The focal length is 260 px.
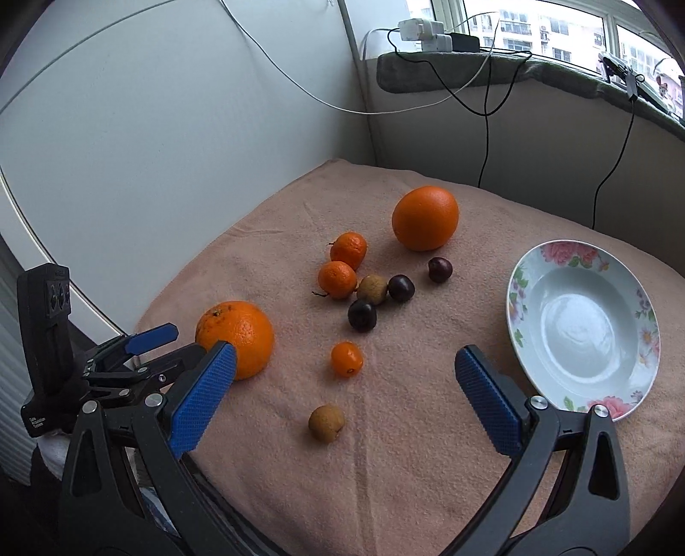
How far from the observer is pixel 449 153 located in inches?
17.55

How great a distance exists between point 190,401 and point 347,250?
0.207 m

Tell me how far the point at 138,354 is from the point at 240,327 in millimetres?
119

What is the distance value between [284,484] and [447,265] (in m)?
0.230

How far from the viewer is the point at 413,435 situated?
0.494 feet

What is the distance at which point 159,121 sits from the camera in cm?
22.7

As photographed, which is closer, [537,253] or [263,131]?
[537,253]

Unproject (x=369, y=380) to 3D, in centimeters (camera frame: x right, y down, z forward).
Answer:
(1.9, 8.5, 18.8)

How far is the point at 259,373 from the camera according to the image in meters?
0.211

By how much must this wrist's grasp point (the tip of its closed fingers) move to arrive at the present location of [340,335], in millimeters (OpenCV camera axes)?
(-5, 20, 94)

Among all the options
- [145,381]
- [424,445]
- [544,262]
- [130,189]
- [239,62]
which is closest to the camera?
[145,381]

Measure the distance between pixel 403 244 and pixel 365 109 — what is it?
40.7 cm

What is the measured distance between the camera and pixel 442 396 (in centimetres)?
16.5

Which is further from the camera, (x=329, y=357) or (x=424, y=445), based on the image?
(x=329, y=357)

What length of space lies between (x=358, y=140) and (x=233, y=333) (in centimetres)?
49.1

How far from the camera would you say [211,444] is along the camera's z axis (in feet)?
0.549

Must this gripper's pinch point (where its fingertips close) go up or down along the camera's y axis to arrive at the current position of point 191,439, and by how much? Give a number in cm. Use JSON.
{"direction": "down", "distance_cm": 1.7}

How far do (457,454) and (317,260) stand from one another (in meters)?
0.237

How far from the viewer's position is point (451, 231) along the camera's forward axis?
0.250 metres

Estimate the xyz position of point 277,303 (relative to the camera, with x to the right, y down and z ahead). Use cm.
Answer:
(-6.8, 3.4, 26.4)

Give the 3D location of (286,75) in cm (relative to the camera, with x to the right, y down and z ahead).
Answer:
(-9.4, -31.6, 33.3)

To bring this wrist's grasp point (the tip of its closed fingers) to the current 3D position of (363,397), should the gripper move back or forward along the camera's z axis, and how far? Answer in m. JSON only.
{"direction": "forward", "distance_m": 0.050}

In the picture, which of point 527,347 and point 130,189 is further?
point 130,189

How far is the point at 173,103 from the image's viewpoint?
0.231 metres

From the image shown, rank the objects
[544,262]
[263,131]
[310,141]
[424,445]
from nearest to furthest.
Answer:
[424,445] → [544,262] → [263,131] → [310,141]

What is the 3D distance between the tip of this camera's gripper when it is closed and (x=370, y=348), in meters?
0.086

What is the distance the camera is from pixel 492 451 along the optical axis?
0.125 metres
